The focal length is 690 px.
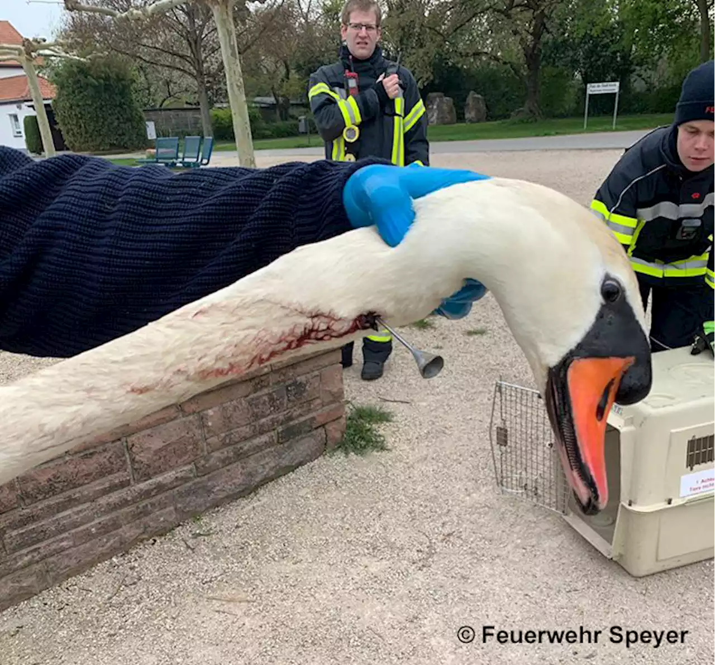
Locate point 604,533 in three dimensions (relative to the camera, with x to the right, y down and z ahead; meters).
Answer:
(1.07, 0.87, 2.97)

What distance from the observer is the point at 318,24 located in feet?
106

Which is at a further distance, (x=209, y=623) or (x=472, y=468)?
(x=472, y=468)

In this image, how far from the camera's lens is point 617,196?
124 inches

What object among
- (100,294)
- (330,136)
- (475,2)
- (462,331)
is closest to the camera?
(100,294)

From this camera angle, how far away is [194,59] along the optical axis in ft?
89.7

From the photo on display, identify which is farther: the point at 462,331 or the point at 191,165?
the point at 191,165

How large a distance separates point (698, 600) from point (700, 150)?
1865 millimetres

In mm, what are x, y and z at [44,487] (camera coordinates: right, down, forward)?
(-1253, 622, 2754)

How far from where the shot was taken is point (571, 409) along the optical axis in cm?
96

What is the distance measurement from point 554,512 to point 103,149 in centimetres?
3021

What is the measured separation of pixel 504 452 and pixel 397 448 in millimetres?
600

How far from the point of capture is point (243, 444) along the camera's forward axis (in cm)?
341

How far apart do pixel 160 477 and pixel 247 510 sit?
0.49 meters

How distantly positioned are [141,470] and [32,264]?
6.41 ft

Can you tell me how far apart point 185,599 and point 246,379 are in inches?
39.2

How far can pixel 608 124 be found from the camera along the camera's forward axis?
24.5m

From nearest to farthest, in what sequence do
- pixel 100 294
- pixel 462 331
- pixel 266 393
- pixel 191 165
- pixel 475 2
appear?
pixel 100 294
pixel 266 393
pixel 462 331
pixel 191 165
pixel 475 2

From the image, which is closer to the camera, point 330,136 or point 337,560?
point 337,560

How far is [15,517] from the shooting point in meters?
2.71

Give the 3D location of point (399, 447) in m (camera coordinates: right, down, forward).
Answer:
(0.24, 0.65, 3.89)

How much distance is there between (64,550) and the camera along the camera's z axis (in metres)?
2.89

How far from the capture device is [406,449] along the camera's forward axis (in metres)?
3.87
